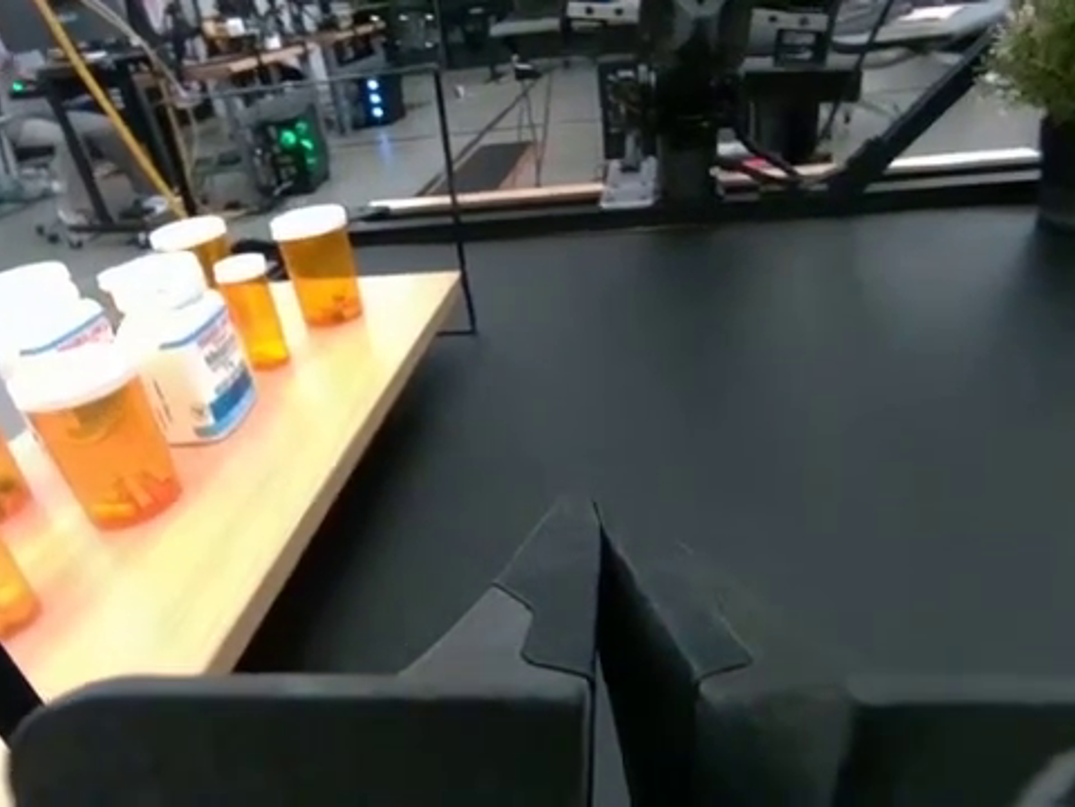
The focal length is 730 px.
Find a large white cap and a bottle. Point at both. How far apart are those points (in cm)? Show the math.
Large white cap: pixel (319, 220), depth ≈ 44.5 cm
Bottle: pixel (180, 339), depth ≈ 32.7 cm
Difference in the image plane ≈ 9.0 cm
Depth difference = 44.5 - 32.7 = 11.8 cm
Total distance = √(difference in the image plane² + depth difference²) = √(9.0² + 11.8²) = 14.8 cm
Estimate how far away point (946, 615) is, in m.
0.27
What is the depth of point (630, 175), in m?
0.76
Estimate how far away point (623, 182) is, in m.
0.74
